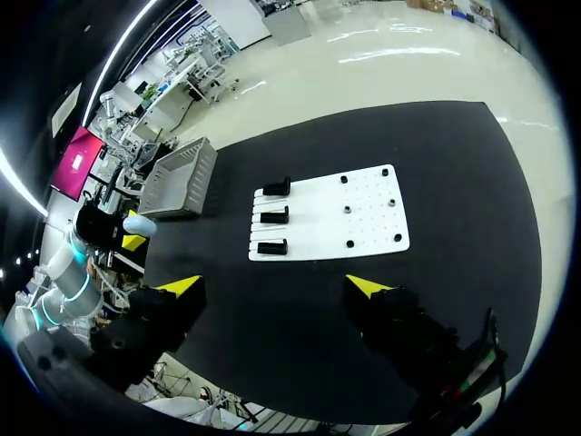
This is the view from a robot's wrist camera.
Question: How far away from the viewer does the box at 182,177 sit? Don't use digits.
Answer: sixty-five centimetres

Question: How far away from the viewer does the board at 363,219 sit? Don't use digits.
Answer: thirty centimetres

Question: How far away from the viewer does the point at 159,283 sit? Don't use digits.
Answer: fifty centimetres

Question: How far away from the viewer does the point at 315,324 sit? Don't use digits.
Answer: twenty-eight centimetres

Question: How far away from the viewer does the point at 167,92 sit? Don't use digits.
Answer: two hundred thirty-seven centimetres

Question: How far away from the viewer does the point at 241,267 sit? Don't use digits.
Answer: thirty-eight centimetres

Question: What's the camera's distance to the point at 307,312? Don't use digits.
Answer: twenty-nine centimetres

